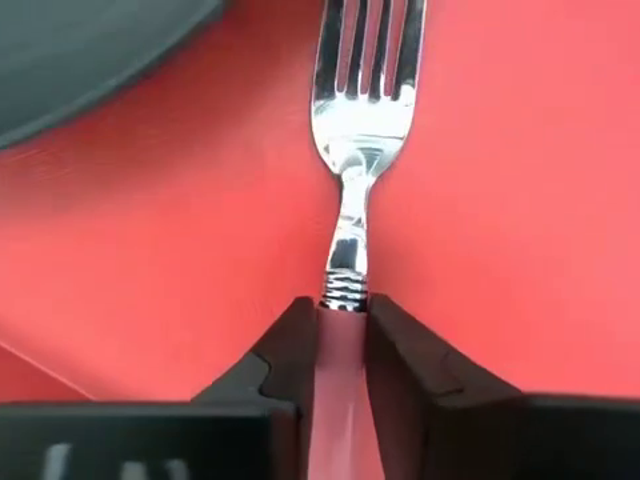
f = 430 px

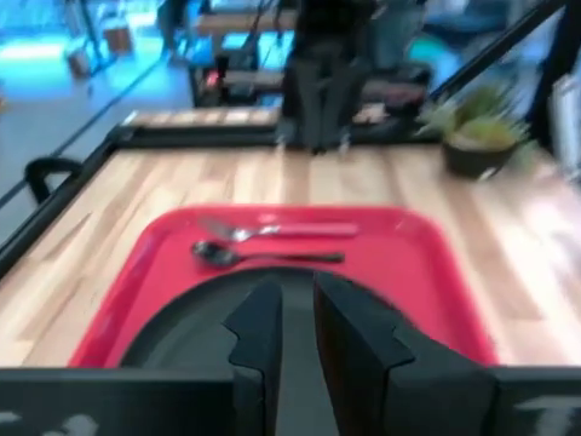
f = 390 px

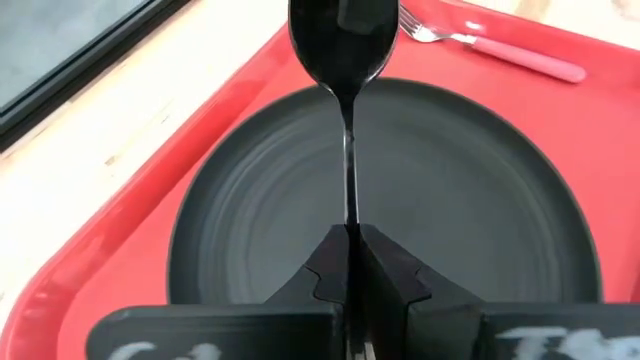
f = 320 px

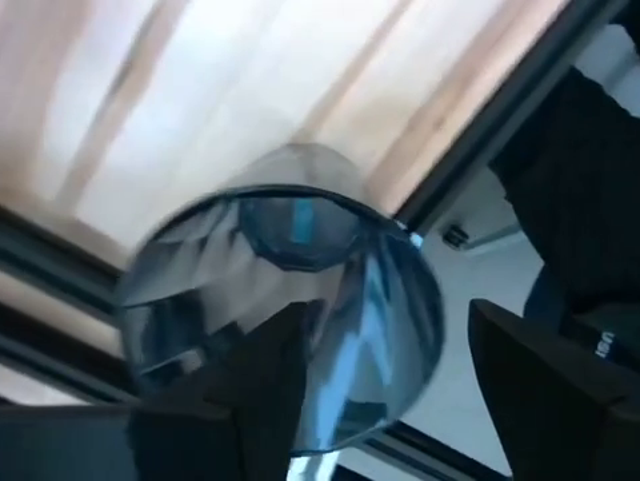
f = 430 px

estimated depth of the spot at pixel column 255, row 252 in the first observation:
4.5 inches
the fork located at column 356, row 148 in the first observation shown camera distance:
4.1 inches
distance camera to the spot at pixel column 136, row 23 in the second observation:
158.0 inches
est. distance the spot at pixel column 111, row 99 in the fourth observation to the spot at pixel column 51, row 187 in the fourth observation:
2.3 inches
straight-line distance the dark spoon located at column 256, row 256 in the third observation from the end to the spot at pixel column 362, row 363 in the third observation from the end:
15.2 inches
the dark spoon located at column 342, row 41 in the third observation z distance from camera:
4.2 inches
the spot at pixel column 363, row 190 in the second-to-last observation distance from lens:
9.5 inches
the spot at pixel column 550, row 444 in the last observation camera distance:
2.7 inches
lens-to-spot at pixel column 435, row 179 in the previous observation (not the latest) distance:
9.4 inches
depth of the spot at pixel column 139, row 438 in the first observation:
1.3 inches
